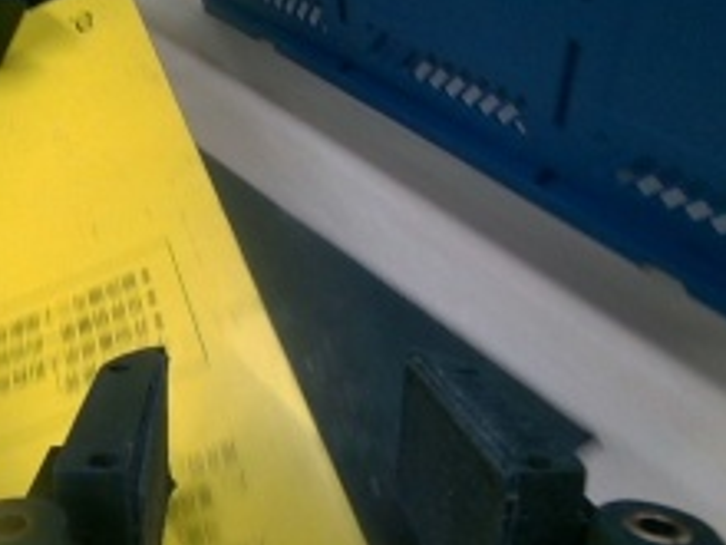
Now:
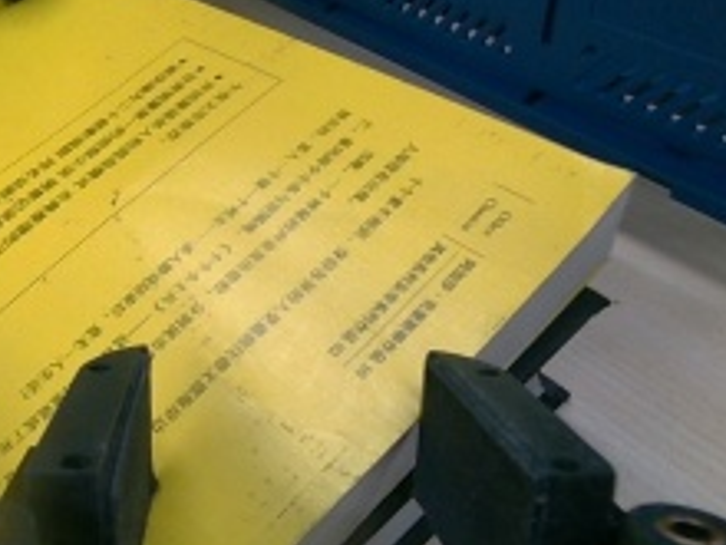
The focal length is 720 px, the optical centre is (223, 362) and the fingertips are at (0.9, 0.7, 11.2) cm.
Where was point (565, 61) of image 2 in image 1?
[580, 146]
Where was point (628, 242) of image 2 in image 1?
[638, 343]
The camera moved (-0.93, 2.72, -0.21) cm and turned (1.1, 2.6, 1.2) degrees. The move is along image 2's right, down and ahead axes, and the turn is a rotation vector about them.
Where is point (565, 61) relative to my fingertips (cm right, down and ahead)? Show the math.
Match in image 1: (580, 146)
Lens distortion: small
Corrected for the turn = (580, 146) rotated by (-1.1, -2.6, -1.2) degrees = (534, 158)
Disparity in y = 158 - 61 = 97 px
Pixels from centre = 158 - 362 = -204 px
Depth = (focal length * move down - pixels from centre * move ahead) / disparity = (720 * 2.72 - (-204) * (-0.21)) / 97 = (1958.4 - 42.84) / 97 = 1915.56 / 97 = 19.7 cm
Right of the camera ~ 9.5 cm
Down from the camera ~ -8.4 cm
Offset = (right, down, depth) - fingertips = (9.5, -8.4, 19.7) - (0.9, 0.7, 11.2) = (8.6, -9.1, 8.5) cm
Between the fingers? no
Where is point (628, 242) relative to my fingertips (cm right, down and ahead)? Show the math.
Match in image 1: (638, 343)
Lens distortion: small
Corrected for the turn = (638, 343) rotated by (-1.1, -2.6, -1.2) degrees = (595, 349)
Disparity in y = 349 - 242 = 107 px
Pixels from centre = 349 - 362 = -13 px
Depth = (focal length * move down - pixels from centre * move ahead) / disparity = (720 * 2.72 - (-13) * (-0.21)) / 107 = (1958.4 - 2.73) / 107 = 1955.67 / 107 = 18.3 cm
Right of the camera = (x - centre x) * depth / focal length = (628 - 223) * 18.3 / 720 = 10.3 cm
Down from the camera = (y - centre y) * depth / focal length = (242 - 362) * 18.3 / 720 = -3.0 cm
Offset = (right, down, depth) - fingertips = (10.3, -3.0, 18.3) - (0.9, 0.7, 11.2) = (9.4, -3.7, 7.1) cm
Between the fingers? no
